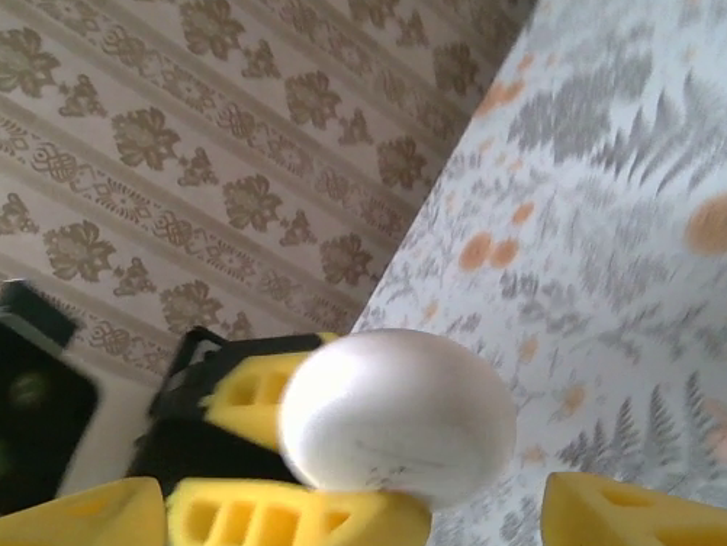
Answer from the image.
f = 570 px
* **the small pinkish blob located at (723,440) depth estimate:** 11 in.
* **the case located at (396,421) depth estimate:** 4 in.
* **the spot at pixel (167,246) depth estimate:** 25 in.
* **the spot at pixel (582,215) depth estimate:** 17 in.
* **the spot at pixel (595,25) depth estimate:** 21 in.
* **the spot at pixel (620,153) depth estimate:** 17 in.
